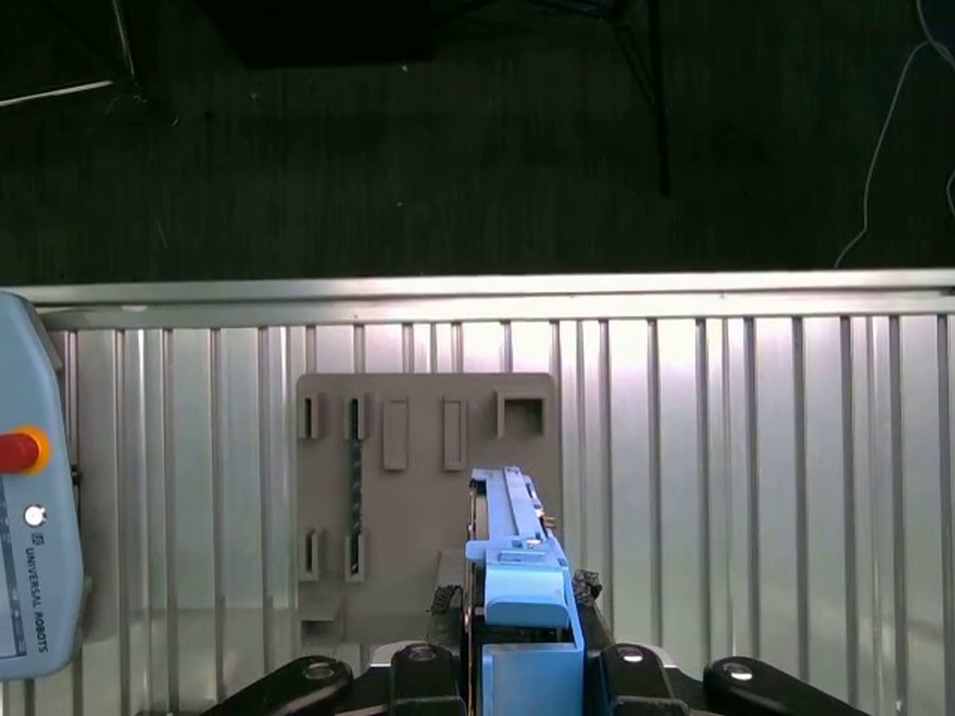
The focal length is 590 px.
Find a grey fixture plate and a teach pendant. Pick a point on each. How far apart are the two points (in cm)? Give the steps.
Grey fixture plate: at (403, 479), depth ≈ 46.7 cm
Teach pendant: at (23, 552), depth ≈ 44.1 cm
Gap across the image ≈ 29.0 cm
Depth gap = 46.7 - 44.1 = 2.6 cm
Straight-line distance = √(gap across the image² + depth gap²) = √(29.0² + 2.6²) = 29.1 cm
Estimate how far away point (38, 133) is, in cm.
129.5
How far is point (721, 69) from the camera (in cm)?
128.7
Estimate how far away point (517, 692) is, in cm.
11.8
